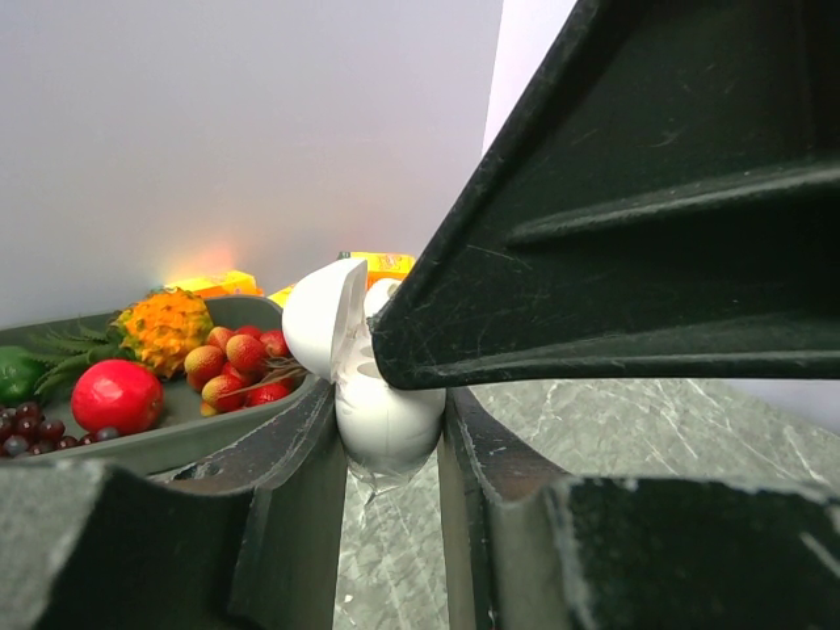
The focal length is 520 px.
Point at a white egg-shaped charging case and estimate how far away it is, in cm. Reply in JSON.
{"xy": [389, 427], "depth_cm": 10.2}
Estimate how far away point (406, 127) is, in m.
0.851
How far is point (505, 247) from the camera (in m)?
0.081
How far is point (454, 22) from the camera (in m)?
0.817
